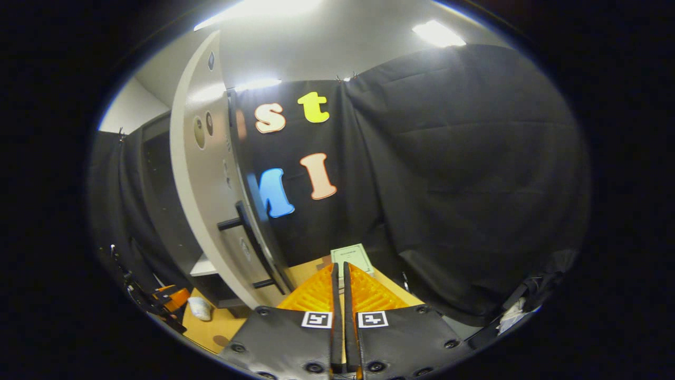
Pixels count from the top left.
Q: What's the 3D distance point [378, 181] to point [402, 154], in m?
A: around 0.229 metres
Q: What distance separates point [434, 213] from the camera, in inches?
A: around 30.5 inches
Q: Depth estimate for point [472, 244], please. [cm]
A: around 60.4 centimetres
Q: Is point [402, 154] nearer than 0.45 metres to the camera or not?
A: no
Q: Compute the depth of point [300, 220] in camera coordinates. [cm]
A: around 97.6 centimetres
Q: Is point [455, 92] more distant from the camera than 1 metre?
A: no
